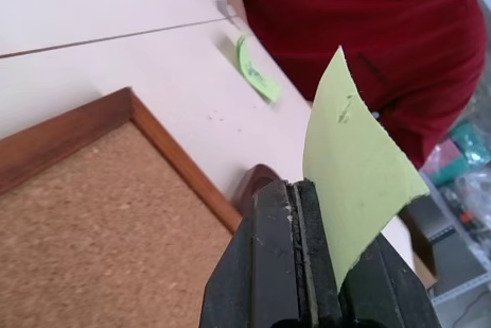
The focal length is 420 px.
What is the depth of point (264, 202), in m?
0.080
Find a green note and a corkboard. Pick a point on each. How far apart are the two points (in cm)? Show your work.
Green note: pixel (265, 86), depth ≈ 49.8 cm
Corkboard: pixel (63, 292), depth ≈ 14.5 cm
Offset across the image ≈ 15.5 cm
Depth offset = 49.8 - 14.5 = 35.3 cm
Distance = √(offset across the image² + depth offset²) = √(15.5² + 35.3²) = 38.6 cm
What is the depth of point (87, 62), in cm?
24.6
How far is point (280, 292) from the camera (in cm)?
6.1
